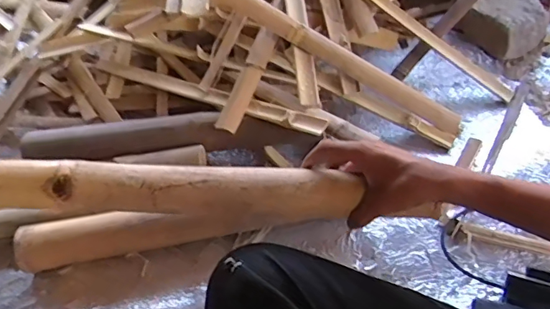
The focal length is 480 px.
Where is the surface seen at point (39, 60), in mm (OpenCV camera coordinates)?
(-485, -194, 1026)

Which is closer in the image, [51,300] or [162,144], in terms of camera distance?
[51,300]

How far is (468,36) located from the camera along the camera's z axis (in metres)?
1.026

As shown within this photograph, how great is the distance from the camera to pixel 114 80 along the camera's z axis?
0.983 m

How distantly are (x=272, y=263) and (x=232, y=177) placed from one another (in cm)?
11.0

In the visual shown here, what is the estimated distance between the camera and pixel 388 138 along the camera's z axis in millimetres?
900

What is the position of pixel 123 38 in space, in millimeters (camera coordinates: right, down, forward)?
(-298, -230, 974)

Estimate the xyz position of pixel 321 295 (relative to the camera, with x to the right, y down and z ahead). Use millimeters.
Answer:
(50, 149, 506)

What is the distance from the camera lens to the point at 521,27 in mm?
940

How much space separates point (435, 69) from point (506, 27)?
157mm

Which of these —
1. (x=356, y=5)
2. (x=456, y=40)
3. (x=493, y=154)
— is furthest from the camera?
(x=456, y=40)

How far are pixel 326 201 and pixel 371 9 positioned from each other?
0.518 metres

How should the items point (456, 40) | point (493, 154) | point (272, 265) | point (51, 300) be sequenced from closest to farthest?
point (272, 265) < point (51, 300) < point (493, 154) < point (456, 40)

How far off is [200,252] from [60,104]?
1.541ft

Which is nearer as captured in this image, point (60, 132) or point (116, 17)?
point (60, 132)

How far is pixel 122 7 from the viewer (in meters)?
0.997

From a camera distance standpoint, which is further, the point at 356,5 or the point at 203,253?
the point at 356,5

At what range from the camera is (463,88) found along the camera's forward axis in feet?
3.086

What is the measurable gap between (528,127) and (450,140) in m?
0.143

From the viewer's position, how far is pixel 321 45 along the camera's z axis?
0.851 metres

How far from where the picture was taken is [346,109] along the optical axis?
3.068 ft

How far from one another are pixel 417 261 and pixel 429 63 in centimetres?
46.6

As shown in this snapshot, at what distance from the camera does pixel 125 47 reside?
99.3 centimetres
